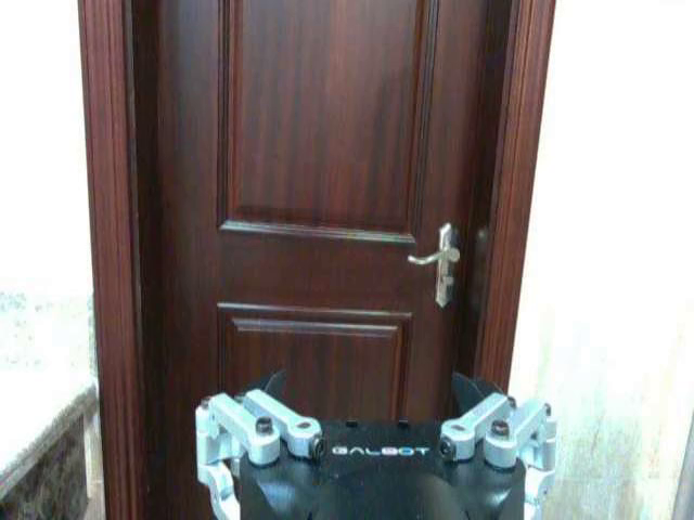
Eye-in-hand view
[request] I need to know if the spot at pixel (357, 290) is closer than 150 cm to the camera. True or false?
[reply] true
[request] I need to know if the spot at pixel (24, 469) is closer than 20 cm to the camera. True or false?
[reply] false
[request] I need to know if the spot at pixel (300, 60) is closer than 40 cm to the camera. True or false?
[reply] false
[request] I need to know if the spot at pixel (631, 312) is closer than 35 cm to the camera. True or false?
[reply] false
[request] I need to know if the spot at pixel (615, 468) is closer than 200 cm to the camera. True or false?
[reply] true
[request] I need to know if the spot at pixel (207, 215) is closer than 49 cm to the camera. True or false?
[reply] false
